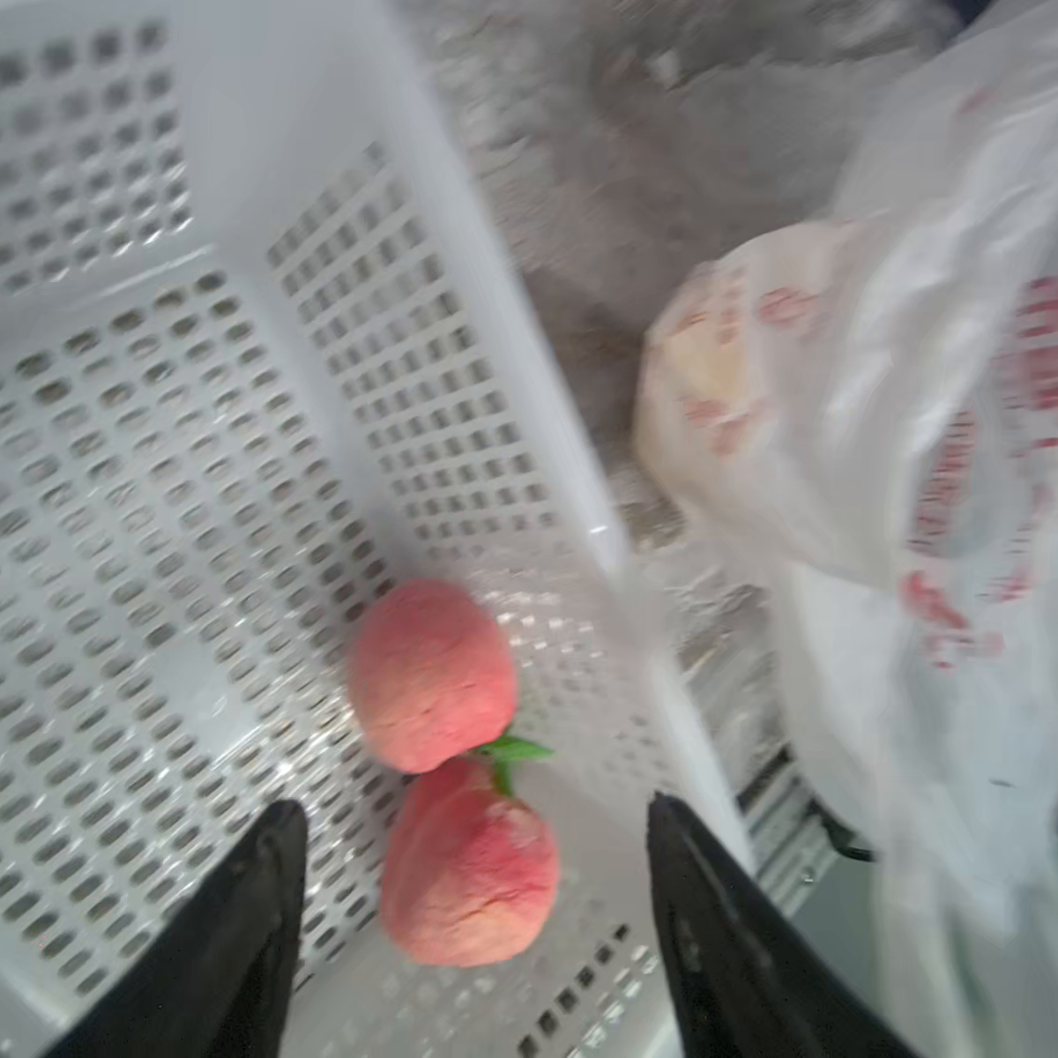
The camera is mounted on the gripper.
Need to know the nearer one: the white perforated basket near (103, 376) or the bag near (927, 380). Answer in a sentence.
The bag is closest.
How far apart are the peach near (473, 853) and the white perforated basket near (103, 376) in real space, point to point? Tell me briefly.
About 21.5 centimeters.
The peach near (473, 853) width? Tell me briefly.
Probably around 7.0 centimeters.
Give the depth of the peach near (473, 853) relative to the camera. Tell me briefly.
Looks like 22.9 centimeters.
